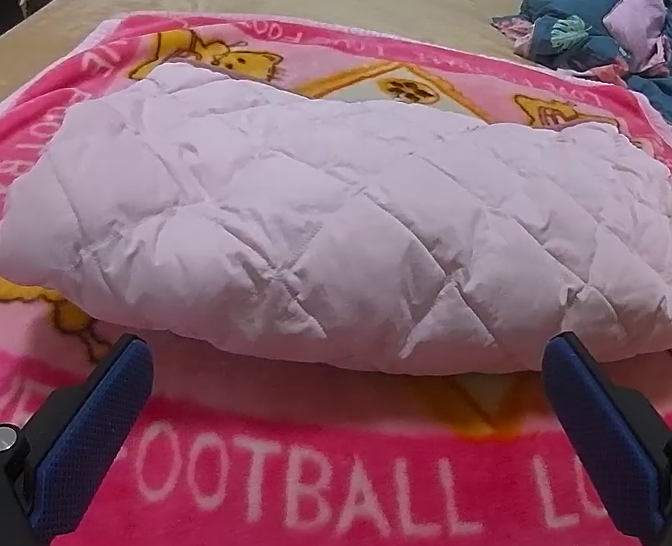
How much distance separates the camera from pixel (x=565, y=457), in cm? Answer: Around 27.7 cm
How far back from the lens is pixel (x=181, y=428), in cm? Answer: Around 26.2 cm
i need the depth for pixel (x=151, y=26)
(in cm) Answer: Around 68.9 cm
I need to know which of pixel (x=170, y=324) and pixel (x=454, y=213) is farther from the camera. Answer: Pixel (x=454, y=213)
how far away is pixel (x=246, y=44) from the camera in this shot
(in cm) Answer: Around 70.8 cm
